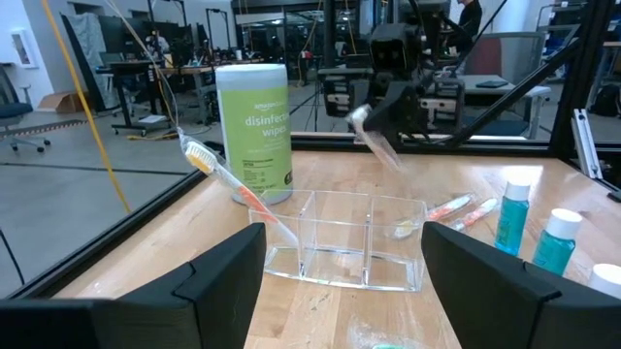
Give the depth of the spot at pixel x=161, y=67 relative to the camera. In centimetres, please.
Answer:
358 centimeters
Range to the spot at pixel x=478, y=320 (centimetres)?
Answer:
8 centimeters
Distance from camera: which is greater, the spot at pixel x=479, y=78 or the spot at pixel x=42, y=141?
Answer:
The spot at pixel x=42, y=141
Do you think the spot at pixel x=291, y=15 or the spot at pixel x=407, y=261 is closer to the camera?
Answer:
The spot at pixel x=407, y=261
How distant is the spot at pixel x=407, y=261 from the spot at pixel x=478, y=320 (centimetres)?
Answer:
32 centimeters
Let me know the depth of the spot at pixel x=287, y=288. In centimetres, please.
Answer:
34 centimeters
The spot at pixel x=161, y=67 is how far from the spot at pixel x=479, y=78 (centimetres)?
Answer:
347 centimeters
